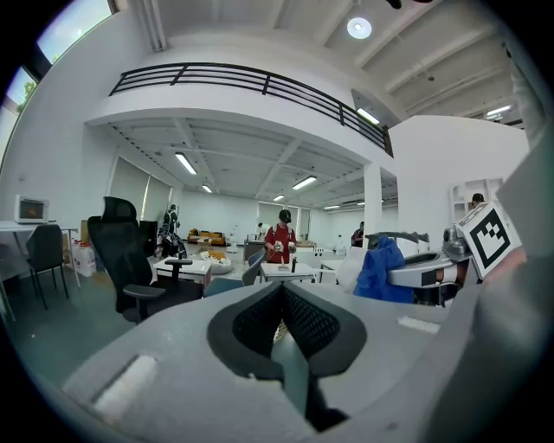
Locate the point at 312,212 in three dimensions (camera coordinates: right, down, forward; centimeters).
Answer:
(133.1, -29.8, 497.9)

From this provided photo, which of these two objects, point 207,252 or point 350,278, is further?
point 207,252

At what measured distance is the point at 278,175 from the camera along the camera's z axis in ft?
12.454

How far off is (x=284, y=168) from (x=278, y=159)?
1.751 ft

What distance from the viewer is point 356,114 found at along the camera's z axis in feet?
6.969

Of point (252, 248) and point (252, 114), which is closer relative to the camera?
point (252, 114)

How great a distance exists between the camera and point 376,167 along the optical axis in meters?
2.025

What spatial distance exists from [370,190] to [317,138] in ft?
4.407

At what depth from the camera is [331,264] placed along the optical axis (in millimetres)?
2040

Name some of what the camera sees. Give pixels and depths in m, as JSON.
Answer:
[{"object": "cloth", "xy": [379, 270], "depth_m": 0.168}]

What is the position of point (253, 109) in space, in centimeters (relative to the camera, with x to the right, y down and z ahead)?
(-31.5, -138.0, 133.2)

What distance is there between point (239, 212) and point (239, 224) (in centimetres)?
48.1

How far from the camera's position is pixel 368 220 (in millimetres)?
2089

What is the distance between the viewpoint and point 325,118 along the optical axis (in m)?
1.664

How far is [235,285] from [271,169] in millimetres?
3003

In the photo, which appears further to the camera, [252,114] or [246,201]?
[246,201]

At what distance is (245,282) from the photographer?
891 millimetres

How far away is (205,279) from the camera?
4.037ft
